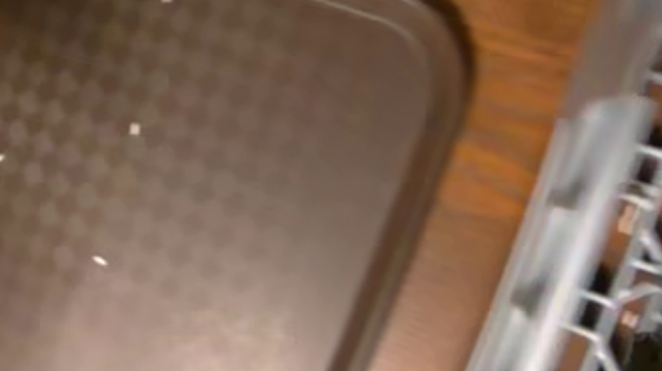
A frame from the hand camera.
**What's the camera's distance to the spot at (454, 237)? Use a full sentence.**
The spot at (454, 237) appears at a camera distance of 31.4 cm.

**What distance is the spot at (544, 167) from the camera at? Use a full sentence.**
The spot at (544, 167) appears at a camera distance of 27.3 cm.

**Please report the distance between the lens and the spot at (123, 121). Use a full sentence.**
The spot at (123, 121) sits 34.0 cm from the camera.

**From the camera, how far is the spot at (344, 199)? Use a full sentence.**
Looking through the camera, the spot at (344, 199) is about 32.0 cm away.

